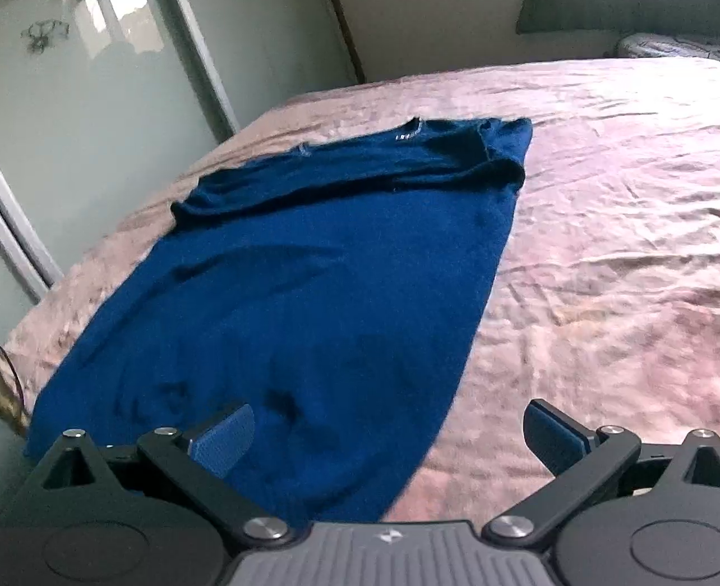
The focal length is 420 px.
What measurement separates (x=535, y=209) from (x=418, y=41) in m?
1.628

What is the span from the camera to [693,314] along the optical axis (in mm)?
175

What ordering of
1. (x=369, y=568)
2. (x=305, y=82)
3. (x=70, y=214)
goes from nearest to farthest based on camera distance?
(x=369, y=568) < (x=70, y=214) < (x=305, y=82)

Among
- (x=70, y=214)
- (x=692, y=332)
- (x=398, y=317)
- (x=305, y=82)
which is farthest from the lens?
(x=305, y=82)

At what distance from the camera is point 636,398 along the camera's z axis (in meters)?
0.159

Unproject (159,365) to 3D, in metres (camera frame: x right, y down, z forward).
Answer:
(-0.158, 0.055, 0.299)

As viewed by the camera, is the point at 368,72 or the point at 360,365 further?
the point at 368,72

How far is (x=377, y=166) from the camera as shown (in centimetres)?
43.8

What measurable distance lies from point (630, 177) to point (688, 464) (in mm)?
320

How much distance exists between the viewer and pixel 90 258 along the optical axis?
61.5cm

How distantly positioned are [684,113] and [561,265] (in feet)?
1.194

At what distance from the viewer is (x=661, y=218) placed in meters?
0.245

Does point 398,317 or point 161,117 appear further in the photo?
point 161,117

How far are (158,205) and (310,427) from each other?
615 millimetres

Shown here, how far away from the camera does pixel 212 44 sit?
1.139 m

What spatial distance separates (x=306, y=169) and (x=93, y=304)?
1.070ft

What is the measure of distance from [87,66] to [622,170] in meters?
1.214

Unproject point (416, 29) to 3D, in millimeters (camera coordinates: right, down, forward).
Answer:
(222, -1135, 1531)

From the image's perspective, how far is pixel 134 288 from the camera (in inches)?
17.02

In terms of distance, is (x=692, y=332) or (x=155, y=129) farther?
(x=155, y=129)

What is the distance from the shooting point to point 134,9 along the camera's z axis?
89.1 cm

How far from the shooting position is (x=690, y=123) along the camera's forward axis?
344 millimetres

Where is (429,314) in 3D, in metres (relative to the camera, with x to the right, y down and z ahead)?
(0.042, 0.013, 0.251)
